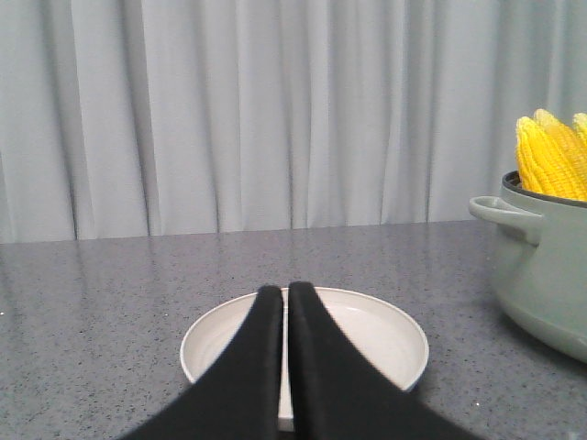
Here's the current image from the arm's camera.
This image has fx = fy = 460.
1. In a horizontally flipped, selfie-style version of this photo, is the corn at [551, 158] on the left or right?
left
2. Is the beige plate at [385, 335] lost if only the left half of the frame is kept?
yes
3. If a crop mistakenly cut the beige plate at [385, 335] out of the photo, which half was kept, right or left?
left
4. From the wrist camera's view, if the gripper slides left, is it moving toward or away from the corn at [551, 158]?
away from
